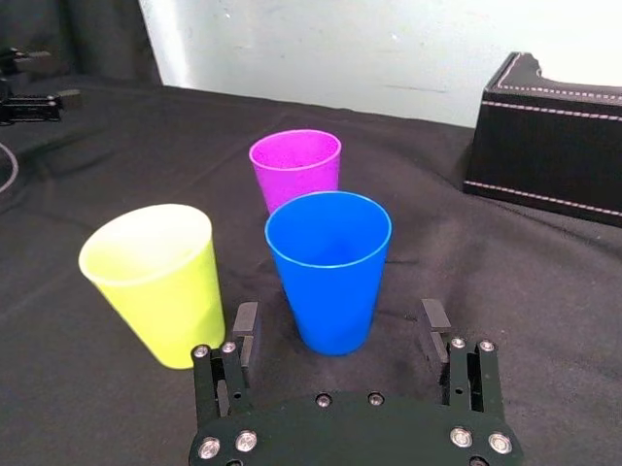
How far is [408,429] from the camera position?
0.375ft

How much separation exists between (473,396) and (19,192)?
1.554 ft

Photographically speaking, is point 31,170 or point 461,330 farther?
point 31,170

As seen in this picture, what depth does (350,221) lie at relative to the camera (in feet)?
0.724

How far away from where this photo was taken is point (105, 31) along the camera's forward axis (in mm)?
823

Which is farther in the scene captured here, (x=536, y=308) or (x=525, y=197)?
(x=525, y=197)

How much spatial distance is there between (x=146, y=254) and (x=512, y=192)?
0.295m

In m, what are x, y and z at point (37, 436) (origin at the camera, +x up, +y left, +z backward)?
(-0.104, 0.146, -0.199)

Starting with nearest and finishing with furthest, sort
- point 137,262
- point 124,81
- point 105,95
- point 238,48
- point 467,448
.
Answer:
point 467,448, point 137,262, point 105,95, point 124,81, point 238,48

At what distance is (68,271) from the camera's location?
0.302 meters

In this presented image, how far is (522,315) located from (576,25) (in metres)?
0.548

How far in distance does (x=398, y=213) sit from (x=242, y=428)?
0.823ft

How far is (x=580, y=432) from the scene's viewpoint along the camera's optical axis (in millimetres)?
185

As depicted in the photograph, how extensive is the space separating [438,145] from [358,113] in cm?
13.9

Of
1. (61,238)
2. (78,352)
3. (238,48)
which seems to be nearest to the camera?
(78,352)

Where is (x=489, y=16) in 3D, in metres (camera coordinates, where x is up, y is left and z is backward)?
(0.358, -0.280, -0.608)

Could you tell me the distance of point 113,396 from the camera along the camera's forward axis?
0.214m

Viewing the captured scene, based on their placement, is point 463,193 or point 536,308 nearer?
point 536,308

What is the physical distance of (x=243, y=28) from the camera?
85.4 cm

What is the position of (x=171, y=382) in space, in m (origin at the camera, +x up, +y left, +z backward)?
(-0.083, 0.082, -0.218)

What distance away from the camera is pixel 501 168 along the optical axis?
0.325 m

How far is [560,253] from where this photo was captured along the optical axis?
278mm

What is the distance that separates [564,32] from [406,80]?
25.6 cm
